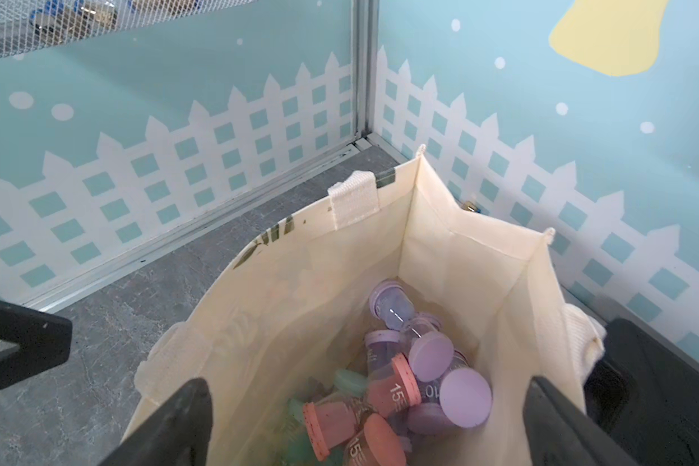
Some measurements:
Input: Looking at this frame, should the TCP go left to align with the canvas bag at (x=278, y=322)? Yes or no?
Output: yes
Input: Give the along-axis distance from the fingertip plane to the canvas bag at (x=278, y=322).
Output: roughly 0.163 meters
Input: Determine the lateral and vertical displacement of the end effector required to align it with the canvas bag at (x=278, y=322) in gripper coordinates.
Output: 0.074 meters left; 0.132 meters down
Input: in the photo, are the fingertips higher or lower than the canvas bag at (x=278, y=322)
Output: lower
